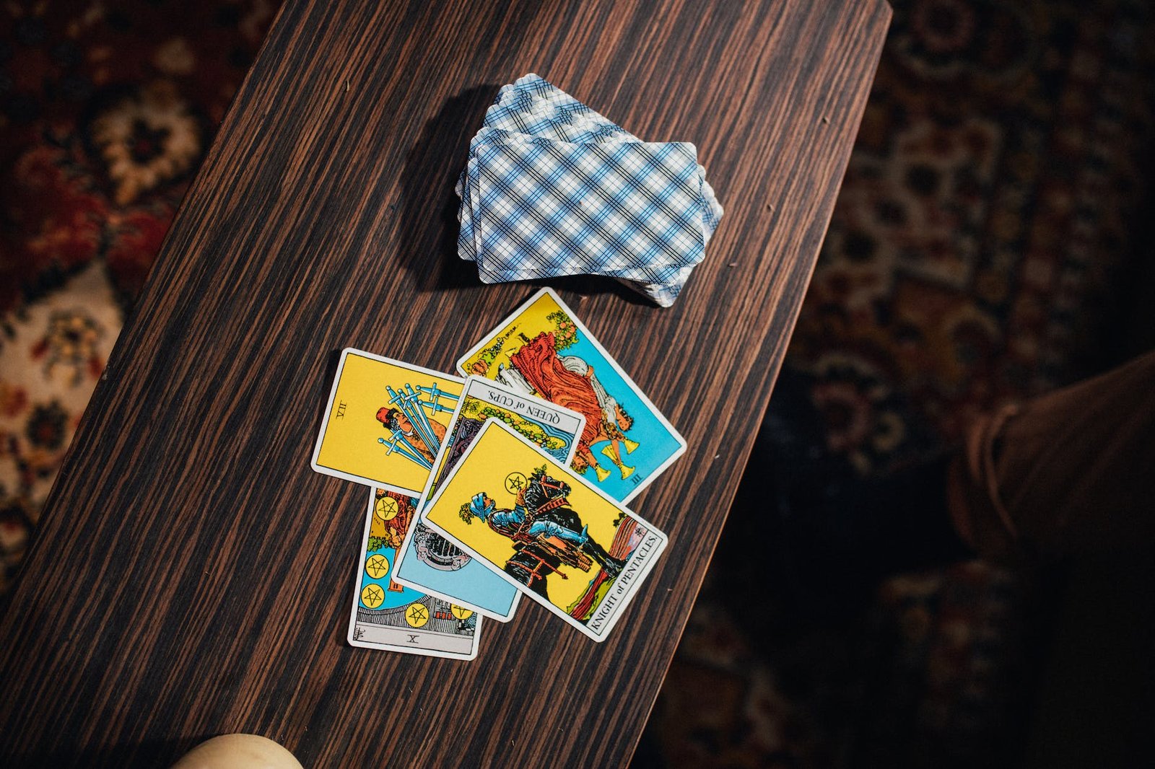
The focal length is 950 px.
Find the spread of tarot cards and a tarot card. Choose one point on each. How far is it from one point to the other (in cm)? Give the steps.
Spread of tarot cards: pixel (496, 482), depth ~ 51.8 cm
Tarot card: pixel (546, 530), depth ~ 51.9 cm
Difference across the image ~ 3.8 cm
Depth difference = 51.9 - 51.8 = 0.1 cm
Total distance = sqrt(difference across the image**2 + depth difference**2) = sqrt(3.8**2 + 0.1**2) = 3.8 cm
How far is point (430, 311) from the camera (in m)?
0.516
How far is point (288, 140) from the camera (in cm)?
51.5
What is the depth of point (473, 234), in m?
0.504
